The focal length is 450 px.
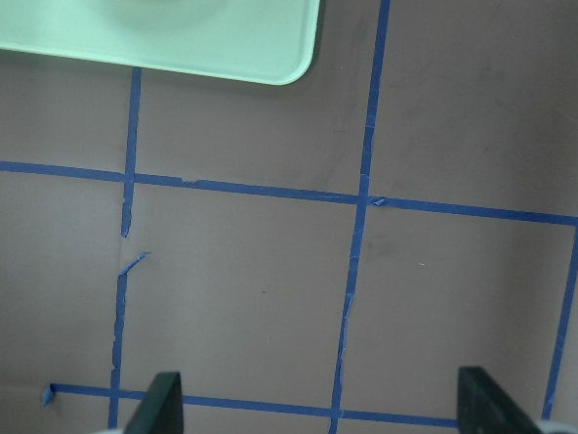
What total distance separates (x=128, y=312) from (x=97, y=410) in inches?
4.62

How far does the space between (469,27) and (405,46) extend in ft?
0.218

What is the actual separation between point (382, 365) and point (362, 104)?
11.02 inches

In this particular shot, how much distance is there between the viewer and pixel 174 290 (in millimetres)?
481

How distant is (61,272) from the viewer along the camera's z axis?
47.6 cm

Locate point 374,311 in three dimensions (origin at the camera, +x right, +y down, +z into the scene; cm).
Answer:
(9.2, 10.1, 48.9)

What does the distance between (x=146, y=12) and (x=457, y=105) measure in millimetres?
327

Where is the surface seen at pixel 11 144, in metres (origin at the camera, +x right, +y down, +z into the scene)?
(-0.285, -0.075, 0.460)

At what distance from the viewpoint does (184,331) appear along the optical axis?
0.486 meters

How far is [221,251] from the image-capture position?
478 millimetres

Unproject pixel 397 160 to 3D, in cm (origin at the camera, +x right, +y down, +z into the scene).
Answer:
(11.3, -5.8, 47.2)

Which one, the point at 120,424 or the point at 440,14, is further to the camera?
the point at 120,424

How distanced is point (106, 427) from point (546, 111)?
1.898ft

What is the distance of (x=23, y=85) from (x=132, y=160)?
131mm

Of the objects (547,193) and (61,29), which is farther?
(547,193)

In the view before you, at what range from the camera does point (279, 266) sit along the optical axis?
1.578 ft

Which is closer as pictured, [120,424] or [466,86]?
[466,86]

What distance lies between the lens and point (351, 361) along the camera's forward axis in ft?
1.624

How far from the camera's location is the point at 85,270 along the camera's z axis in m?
0.476

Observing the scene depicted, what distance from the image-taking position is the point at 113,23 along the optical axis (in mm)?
448

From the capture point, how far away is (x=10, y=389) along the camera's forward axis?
1.602 ft
